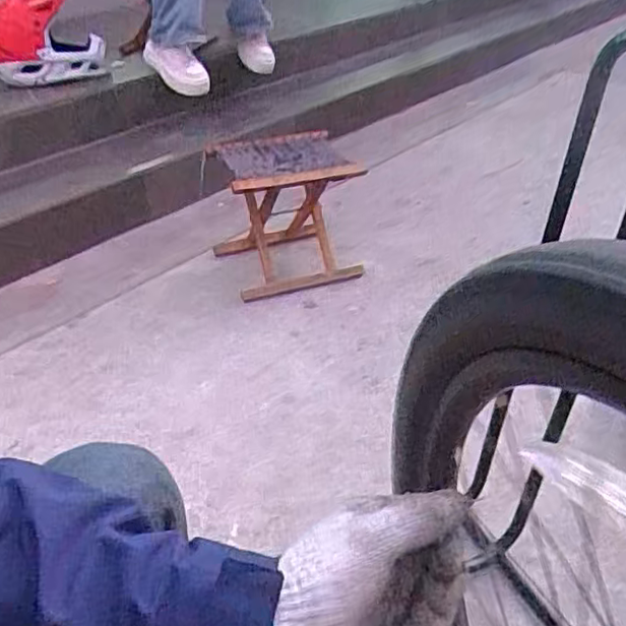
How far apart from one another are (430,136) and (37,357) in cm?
124.1

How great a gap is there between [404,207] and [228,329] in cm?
60.3

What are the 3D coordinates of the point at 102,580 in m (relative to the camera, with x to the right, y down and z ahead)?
(-0.116, 0.147, 0.352)

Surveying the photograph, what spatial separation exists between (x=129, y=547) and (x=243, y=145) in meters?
1.17

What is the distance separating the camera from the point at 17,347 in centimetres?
131.8

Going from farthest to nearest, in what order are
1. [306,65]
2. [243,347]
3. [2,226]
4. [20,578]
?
[306,65] > [2,226] > [243,347] > [20,578]

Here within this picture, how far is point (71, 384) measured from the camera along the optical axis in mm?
1252

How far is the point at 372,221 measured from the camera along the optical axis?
164.9 centimetres

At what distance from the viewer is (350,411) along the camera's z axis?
1.18m

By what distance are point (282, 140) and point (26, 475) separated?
1.11m

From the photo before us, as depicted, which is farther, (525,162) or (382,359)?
(525,162)

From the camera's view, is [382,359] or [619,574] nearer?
[619,574]

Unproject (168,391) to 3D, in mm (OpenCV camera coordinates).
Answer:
(-278, 151, 1231)

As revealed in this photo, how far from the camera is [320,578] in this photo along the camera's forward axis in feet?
1.13

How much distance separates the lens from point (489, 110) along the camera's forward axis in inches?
74.85

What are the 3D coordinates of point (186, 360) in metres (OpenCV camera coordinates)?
(-0.255, 0.095, 1.293)

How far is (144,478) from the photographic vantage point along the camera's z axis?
0.46 metres

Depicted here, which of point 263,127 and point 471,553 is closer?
point 471,553

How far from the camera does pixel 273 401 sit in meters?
1.21

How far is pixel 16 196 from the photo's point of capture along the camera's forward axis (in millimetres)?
1589

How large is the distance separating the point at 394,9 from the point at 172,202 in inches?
34.47

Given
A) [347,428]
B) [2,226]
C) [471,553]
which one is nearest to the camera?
[471,553]

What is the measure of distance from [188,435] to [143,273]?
0.57 m
